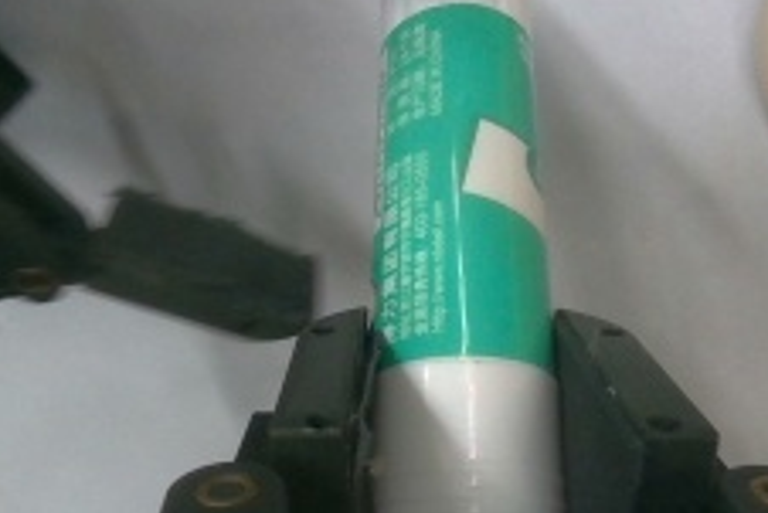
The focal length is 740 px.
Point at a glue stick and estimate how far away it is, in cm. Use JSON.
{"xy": [463, 460], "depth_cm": 7.4}
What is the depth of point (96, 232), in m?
0.122
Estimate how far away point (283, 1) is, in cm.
21.9
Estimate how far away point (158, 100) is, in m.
0.219
